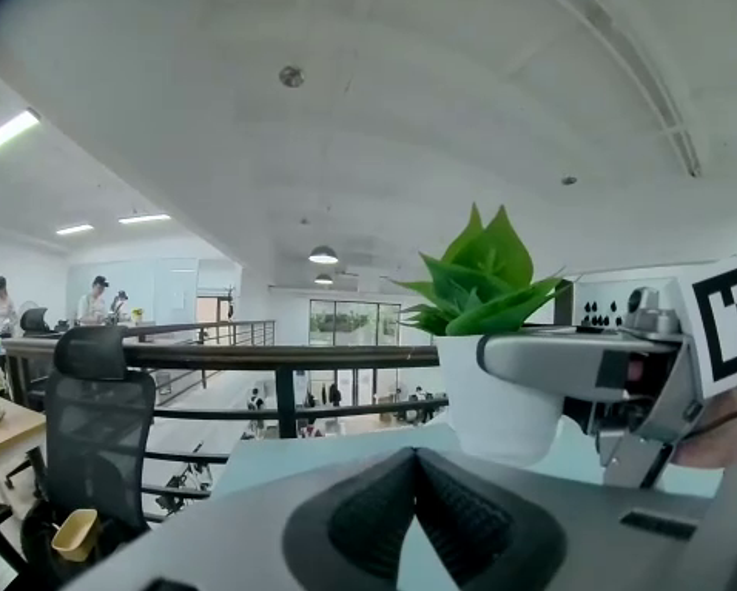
The distance from the camera to pixel column 430, row 121 comes out to 2.62 m.
The scene depth at pixel column 301, row 273 is 7.40 m.
From the viewpoint, pixel column 245, row 249 is farther than pixel column 389, row 408 by approximately 3.75 m.
Between pixel column 360, row 192 and pixel column 555, row 153, the distance is 3.31 m.
From the viewpoint of this photo, pixel column 555, row 153 is 2.48 m away.
The estimated distance from pixel column 301, row 273 to pixel column 389, row 408 is 7.01 m.
